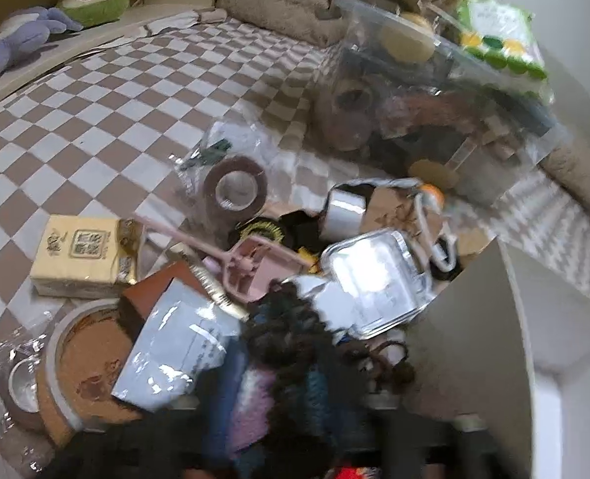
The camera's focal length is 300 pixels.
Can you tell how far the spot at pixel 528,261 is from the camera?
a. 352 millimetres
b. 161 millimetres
b
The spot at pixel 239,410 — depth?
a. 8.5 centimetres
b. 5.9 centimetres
a
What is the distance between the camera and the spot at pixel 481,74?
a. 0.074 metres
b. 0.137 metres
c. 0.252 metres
c
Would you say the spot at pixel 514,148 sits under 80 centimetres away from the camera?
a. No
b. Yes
b
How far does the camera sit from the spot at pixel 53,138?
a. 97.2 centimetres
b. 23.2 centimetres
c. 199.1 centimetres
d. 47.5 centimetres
b
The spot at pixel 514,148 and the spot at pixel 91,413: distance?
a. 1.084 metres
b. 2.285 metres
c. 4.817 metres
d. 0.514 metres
d
